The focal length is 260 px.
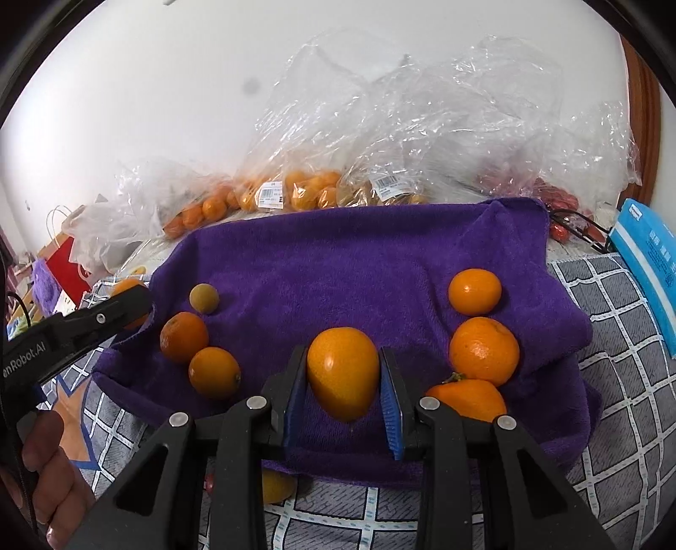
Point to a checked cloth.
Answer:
[612,381]

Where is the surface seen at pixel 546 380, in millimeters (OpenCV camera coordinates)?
(111, 50, 104)

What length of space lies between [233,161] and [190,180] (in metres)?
0.11

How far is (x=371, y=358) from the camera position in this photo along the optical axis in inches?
4.12

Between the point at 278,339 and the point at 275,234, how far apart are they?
0.392 feet

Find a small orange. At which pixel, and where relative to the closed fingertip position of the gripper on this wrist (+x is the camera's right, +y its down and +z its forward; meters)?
[475,292], offset (0.082, -0.034, 0.019)

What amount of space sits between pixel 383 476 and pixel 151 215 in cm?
42.4

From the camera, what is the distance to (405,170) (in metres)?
0.26

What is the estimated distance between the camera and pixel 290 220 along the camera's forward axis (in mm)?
248

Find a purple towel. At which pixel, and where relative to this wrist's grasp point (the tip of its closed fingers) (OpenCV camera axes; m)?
[338, 262], offset (-0.006, -0.059, 0.100)

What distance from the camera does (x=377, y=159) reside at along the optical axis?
268 mm

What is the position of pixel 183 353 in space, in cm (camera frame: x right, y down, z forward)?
(-11.5, 4.7, 15.7)

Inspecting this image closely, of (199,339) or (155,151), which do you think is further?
(155,151)

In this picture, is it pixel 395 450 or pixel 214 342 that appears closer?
pixel 395 450

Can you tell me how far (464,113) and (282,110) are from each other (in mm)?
226

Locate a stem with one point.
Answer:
(456,377)

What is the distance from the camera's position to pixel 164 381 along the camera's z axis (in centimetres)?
16.1

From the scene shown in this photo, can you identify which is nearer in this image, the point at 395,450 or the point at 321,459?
the point at 395,450

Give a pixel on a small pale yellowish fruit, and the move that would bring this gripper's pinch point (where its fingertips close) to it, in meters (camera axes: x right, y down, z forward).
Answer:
[203, 298], offset (-0.120, -0.027, 0.070)

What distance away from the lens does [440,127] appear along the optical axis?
0.21 meters

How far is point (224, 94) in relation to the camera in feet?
1.03

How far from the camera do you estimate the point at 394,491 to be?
99 millimetres
